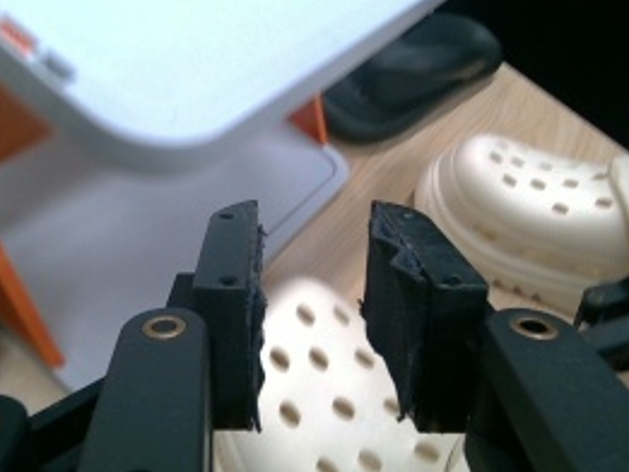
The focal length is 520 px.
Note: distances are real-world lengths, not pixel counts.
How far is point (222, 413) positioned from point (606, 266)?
13.45 inches

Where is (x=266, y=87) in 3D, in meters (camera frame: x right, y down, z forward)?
(-0.013, -0.038, 0.134)

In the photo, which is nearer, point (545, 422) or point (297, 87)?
point (545, 422)

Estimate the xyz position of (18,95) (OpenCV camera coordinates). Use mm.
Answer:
(-69, -33, 115)

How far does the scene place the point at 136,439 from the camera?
0.052 m

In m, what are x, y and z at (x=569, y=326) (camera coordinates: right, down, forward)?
(0.035, 0.012, 0.075)

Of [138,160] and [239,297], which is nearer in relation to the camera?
[239,297]

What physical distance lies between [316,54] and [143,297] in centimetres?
16.7

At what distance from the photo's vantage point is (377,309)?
9.9cm

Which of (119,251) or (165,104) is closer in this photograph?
(165,104)

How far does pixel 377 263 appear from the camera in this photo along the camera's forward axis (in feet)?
0.322

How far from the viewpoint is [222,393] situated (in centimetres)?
7.9

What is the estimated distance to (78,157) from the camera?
30.0cm

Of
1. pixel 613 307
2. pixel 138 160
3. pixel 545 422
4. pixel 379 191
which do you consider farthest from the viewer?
pixel 379 191

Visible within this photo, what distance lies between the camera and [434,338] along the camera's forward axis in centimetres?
8.0

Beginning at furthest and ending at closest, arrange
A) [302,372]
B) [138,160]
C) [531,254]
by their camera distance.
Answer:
[531,254] → [302,372] → [138,160]

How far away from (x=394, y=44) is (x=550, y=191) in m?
0.165

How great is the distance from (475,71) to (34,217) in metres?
0.399

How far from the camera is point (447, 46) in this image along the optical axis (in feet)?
1.484

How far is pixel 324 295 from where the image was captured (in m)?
0.237

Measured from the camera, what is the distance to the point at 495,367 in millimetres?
71

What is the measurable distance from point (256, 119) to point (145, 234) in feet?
0.583

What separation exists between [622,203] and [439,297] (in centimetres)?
31.6
